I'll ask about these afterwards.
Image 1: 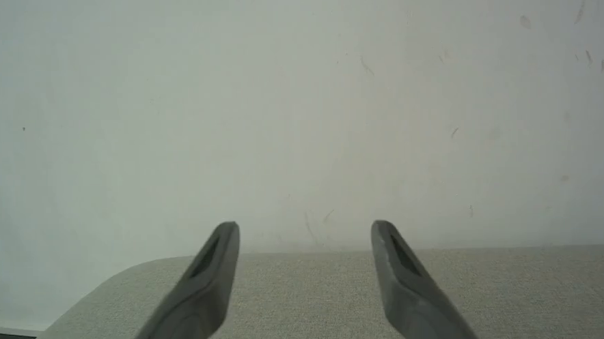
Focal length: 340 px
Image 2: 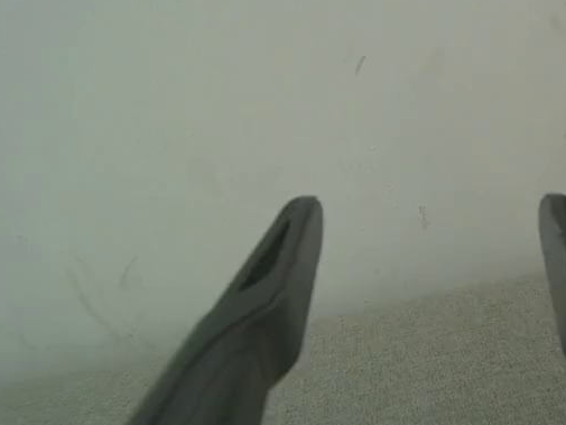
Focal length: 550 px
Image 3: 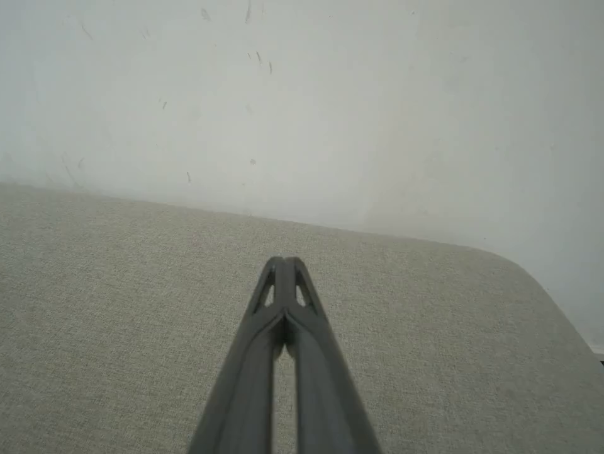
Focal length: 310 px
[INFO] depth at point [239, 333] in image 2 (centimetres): 7.9
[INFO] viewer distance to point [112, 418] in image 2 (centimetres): 32.6
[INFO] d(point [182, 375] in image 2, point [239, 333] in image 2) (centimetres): 0.8
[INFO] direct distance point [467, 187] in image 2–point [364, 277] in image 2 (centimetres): 11.0
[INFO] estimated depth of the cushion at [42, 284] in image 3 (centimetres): 28.8
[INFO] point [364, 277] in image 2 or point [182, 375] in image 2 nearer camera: point [182, 375] in image 2
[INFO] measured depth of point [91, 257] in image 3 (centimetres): 33.1
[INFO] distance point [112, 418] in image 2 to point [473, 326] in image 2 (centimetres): 18.9
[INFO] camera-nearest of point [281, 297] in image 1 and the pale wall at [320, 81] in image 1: point [281, 297] in image 1
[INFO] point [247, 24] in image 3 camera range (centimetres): 43.4
